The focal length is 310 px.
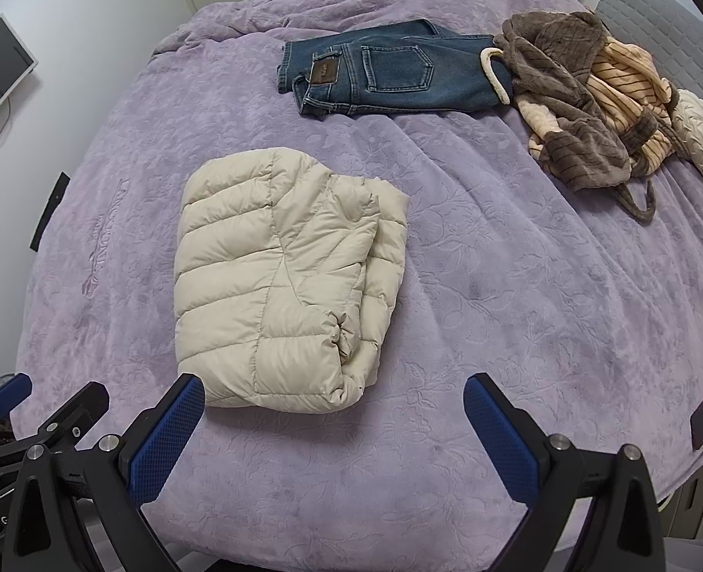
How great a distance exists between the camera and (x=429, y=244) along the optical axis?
14.97 inches

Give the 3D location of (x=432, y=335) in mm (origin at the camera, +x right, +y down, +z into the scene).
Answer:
(92, 55, 335)

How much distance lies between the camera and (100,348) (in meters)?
0.356

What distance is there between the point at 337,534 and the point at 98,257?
1.883ft

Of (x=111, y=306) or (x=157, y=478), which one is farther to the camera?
(x=111, y=306)

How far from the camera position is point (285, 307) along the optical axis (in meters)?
0.240

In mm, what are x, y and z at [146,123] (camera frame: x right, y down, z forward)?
(-495, -403, 551)

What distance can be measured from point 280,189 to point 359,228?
88mm

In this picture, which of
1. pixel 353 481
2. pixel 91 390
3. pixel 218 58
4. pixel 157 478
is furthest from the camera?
pixel 218 58

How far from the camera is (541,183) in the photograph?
391mm

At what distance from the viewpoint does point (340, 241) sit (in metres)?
0.278

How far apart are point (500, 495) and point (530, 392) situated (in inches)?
4.91

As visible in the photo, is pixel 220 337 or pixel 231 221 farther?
pixel 231 221

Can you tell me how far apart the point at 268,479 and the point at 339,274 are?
237mm

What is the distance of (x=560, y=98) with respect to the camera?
0.390m

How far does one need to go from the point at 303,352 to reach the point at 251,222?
0.142 metres

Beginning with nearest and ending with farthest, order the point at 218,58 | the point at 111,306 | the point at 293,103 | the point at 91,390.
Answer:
1. the point at 91,390
2. the point at 111,306
3. the point at 293,103
4. the point at 218,58

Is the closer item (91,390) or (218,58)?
(91,390)

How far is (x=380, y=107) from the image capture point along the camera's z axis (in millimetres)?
468

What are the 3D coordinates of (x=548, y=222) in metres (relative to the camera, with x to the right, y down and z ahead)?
(0.289, -0.091, 0.375)

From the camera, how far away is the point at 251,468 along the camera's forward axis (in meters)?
0.287

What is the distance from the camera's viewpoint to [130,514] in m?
0.038

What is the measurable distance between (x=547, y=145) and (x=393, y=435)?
0.477 meters
